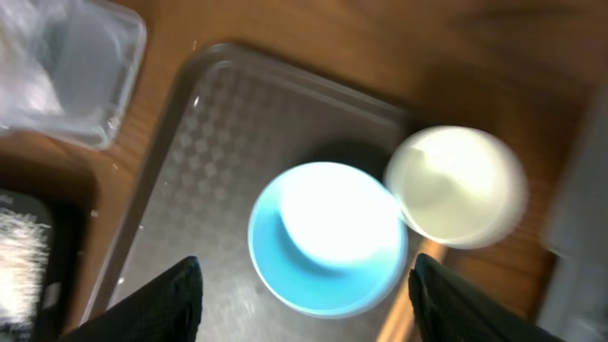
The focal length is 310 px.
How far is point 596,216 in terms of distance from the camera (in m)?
0.236

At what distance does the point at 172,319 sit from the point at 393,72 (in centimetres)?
27.6

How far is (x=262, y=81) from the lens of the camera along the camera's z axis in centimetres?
29.9

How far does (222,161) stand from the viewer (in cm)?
30.2

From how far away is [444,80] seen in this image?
0.284 meters

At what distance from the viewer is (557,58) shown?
10.81 inches

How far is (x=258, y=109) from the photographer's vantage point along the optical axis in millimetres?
299

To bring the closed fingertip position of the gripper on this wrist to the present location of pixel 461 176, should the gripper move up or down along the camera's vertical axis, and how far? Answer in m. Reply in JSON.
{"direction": "up", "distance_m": 0.030}

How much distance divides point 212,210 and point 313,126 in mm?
128

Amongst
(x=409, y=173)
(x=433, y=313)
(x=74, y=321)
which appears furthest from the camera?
(x=74, y=321)

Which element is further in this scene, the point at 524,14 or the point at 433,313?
the point at 524,14

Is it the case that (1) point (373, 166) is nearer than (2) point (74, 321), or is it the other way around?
(1) point (373, 166)

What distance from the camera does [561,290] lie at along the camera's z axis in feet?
0.816

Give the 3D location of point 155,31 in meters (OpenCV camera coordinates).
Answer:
(-0.149, -0.141, 0.313)

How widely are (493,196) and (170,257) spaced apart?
287 millimetres

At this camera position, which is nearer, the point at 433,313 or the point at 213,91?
the point at 433,313

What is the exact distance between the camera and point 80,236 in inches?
12.31

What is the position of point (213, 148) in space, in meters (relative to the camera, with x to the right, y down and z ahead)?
(-0.086, -0.021, 0.303)

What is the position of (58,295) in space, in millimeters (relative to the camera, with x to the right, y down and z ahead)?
(-238, 124, 299)

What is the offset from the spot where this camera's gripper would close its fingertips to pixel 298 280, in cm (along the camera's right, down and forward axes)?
(-0.2, 6.5, 18.2)

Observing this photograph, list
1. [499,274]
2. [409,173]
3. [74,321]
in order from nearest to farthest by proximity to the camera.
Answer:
1. [409,173]
2. [499,274]
3. [74,321]

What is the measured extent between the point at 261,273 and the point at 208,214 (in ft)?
0.281

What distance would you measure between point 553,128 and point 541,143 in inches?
0.67

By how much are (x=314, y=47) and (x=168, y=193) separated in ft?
0.668

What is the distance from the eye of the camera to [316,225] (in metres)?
0.291

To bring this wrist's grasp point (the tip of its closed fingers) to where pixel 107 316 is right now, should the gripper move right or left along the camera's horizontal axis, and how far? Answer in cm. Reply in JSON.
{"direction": "left", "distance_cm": 3.7}

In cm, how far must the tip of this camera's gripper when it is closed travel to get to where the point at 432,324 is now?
3.8
